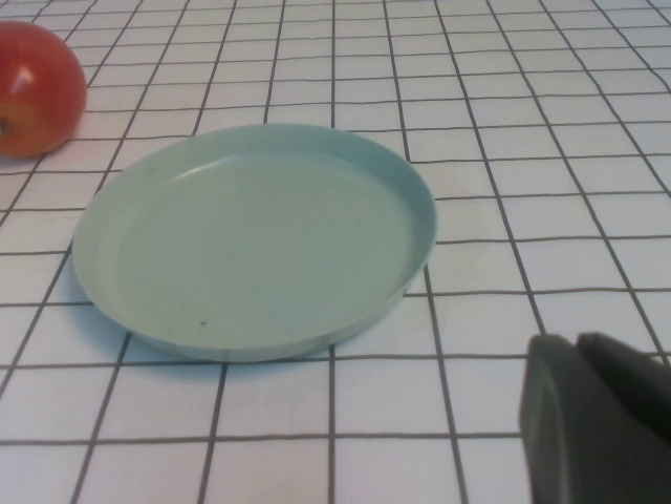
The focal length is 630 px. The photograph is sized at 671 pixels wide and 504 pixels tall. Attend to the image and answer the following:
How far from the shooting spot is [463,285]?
0.33 m

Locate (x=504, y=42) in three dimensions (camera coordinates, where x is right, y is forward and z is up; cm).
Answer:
(15.0, 56.3, 19.6)

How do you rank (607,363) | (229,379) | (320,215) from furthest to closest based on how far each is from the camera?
(320,215)
(229,379)
(607,363)

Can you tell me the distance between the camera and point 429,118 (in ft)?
1.52

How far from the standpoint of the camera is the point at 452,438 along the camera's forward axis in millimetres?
256

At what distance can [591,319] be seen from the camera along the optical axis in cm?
30.3

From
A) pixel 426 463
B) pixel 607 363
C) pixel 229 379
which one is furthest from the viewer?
pixel 229 379

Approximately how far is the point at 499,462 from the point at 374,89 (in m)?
0.34

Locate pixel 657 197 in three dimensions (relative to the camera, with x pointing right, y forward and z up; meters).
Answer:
(0.189, 0.375, 0.040)

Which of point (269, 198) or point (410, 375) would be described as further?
point (269, 198)

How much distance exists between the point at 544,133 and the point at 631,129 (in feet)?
0.19

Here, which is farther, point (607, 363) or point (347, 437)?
point (347, 437)

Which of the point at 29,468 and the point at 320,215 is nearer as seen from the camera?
the point at 29,468

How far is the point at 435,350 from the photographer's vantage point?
293 mm

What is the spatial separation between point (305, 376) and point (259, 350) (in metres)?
0.03

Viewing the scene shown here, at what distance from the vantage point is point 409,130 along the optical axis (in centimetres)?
45.3

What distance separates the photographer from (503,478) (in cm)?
24.2

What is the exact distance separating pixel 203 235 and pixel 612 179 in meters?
0.25

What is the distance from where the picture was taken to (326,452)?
254 millimetres

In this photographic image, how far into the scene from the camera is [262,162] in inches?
15.95

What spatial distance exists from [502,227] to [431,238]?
0.192ft

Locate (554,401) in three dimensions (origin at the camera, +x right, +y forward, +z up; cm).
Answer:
(3.1, 9.0, -1.9)

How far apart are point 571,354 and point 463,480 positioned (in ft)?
0.50
